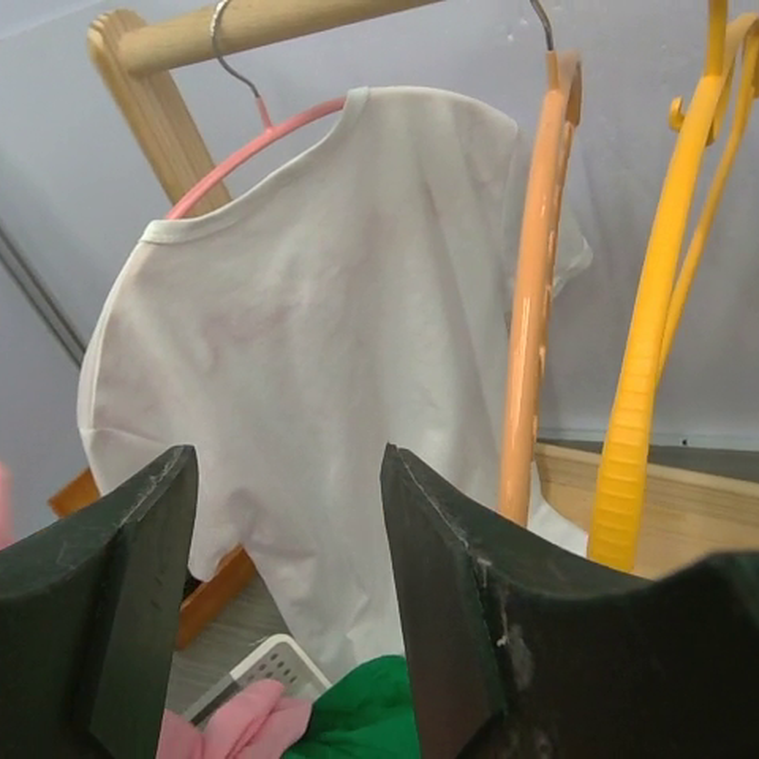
[INFO] the wooden rod L/R of the jaws: left
[INFO] the green garment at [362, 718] side-to-side offset from the fingertips: right 2 inches
[INFO] fingertip approach distance the t-shirt at [293, 331]: 9 inches
[INFO] fingertips to the green garment along approach axis: 1 inch
[INFO] forward reach from the fingertips to the wooden rod: 13 inches
